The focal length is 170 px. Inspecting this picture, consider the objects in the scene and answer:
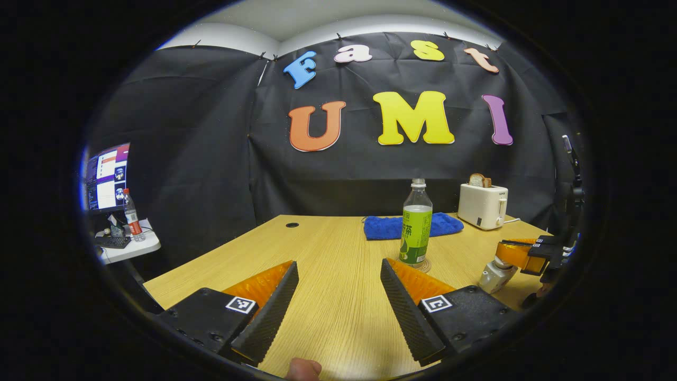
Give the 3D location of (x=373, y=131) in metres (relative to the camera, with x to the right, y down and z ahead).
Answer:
(0.146, -0.300, 0.657)

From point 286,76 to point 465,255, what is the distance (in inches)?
48.93

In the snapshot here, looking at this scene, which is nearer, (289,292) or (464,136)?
(289,292)

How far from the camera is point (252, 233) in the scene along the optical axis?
52.6 cm

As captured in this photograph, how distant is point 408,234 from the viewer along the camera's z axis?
0.296 metres

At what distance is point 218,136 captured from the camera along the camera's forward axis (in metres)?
0.639

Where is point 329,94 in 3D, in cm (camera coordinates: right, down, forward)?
(-4.7, -56.9, 71.3)

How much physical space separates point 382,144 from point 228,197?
75.4 cm

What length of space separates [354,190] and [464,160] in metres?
0.505

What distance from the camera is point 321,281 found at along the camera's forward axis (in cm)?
28.2

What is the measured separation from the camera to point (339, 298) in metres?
0.231

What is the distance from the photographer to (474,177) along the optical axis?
0.495m

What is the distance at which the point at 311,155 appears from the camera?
0.734 m

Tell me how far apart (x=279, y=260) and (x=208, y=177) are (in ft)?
1.950

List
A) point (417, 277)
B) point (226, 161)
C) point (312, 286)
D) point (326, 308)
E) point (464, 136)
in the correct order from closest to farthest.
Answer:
point (417, 277)
point (326, 308)
point (312, 286)
point (464, 136)
point (226, 161)

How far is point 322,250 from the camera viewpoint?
421 mm

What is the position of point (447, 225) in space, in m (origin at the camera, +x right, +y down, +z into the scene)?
(0.357, 0.115, 0.465)

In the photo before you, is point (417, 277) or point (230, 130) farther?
point (230, 130)

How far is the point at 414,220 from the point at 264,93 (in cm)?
107.1

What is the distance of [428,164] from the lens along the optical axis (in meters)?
0.600

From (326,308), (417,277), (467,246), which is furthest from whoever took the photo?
(467,246)

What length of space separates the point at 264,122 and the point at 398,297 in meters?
0.965

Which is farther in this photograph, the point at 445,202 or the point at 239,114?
the point at 239,114
